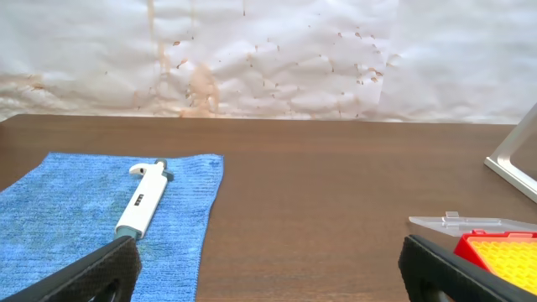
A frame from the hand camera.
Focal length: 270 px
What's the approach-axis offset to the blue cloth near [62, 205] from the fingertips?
19.8 centimetres
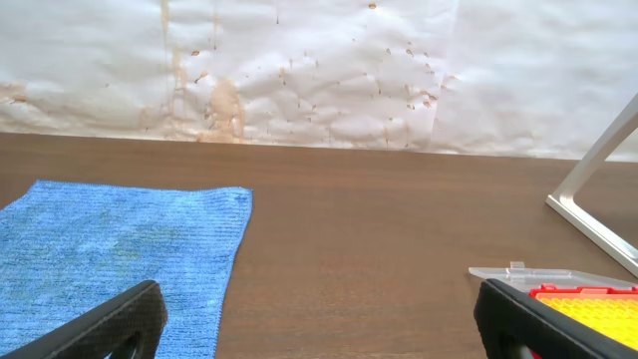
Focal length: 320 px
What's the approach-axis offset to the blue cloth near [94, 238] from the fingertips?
20.6 centimetres
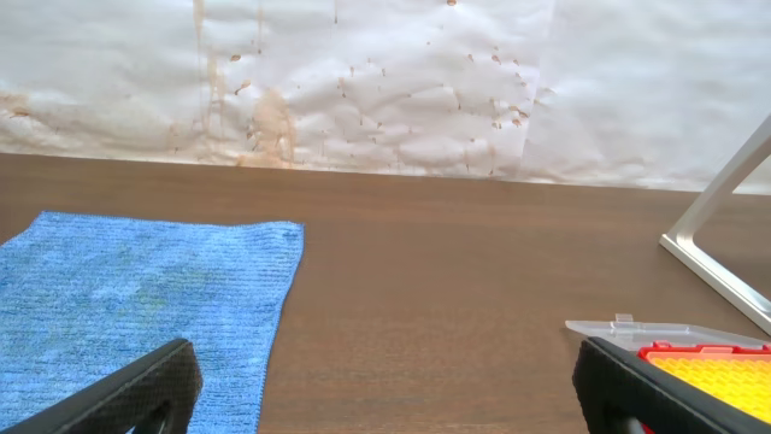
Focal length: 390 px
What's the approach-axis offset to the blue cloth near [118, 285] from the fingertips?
20.4 centimetres
